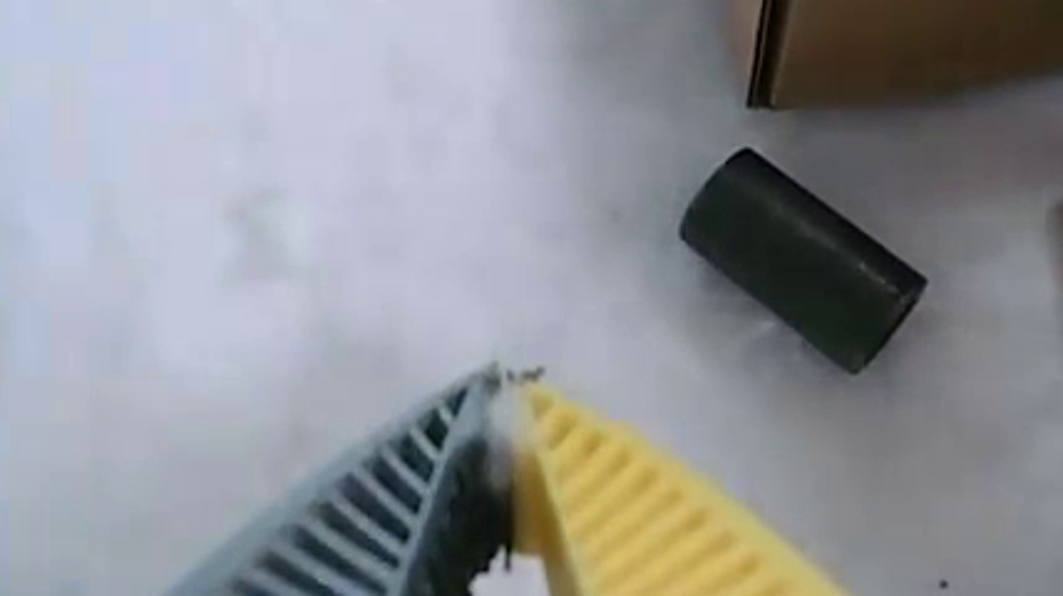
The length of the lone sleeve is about 3.7 cm.
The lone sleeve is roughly 1.9 cm across.
